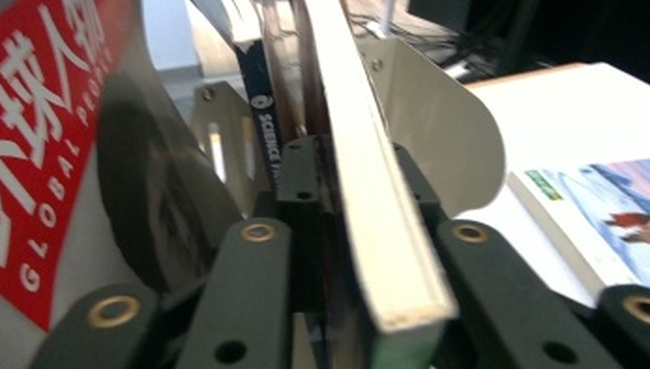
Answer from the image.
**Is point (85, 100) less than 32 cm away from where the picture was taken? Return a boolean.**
true

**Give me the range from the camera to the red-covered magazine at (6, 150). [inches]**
3.5

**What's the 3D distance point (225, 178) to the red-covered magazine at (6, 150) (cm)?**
23.6

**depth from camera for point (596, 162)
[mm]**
480

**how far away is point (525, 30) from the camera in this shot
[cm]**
161.7

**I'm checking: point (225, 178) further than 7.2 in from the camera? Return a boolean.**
true

